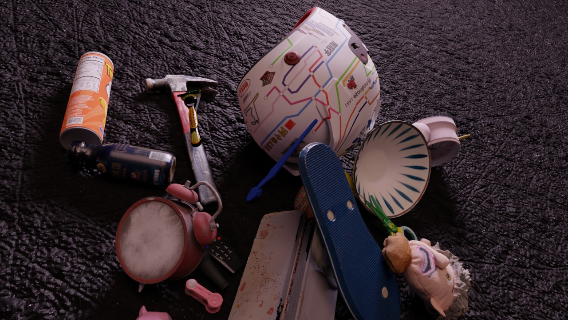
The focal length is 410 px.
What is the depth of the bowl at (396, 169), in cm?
75.8
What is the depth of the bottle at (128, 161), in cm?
65.0
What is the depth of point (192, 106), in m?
0.73
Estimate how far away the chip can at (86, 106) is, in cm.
72.1
